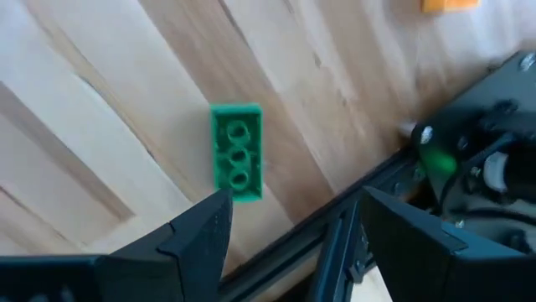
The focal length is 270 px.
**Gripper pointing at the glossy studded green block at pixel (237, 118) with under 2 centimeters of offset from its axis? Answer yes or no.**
no

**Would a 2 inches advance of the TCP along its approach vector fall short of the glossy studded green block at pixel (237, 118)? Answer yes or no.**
yes

